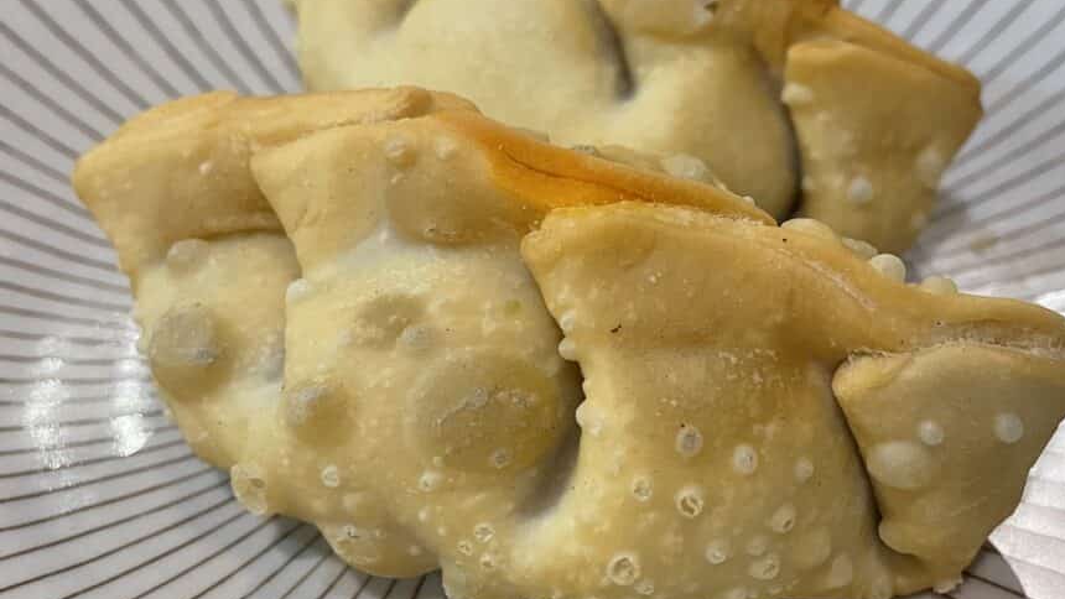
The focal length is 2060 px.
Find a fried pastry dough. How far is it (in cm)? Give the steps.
Position in the image: (562, 363)
Opposite edges: (77, 186), (1023, 477)
Size in pixels = √((1023 - 77)² + (477 - 186)²) = 990 px
Physical size ≈ 8.5 cm
Depth = focal length · physical size / size in pixels = 2060 · 8.5 / 990 = 17.7 cm
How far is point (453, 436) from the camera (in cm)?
17.5
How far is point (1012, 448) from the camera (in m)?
0.176
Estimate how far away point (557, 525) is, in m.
0.176
